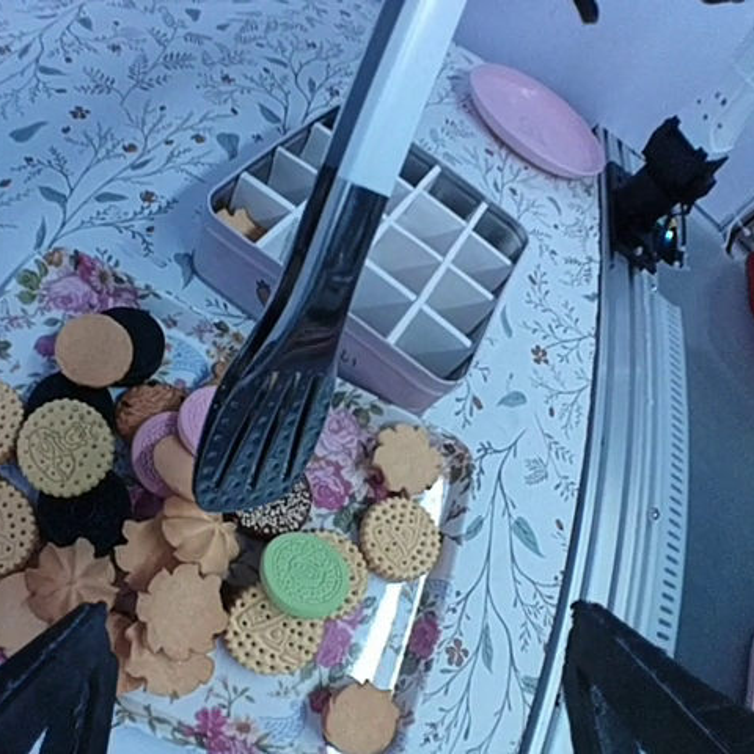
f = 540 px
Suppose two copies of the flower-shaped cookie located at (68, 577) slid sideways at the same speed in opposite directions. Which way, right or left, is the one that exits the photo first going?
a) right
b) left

b

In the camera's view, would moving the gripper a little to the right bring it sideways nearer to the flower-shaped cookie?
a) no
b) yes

a

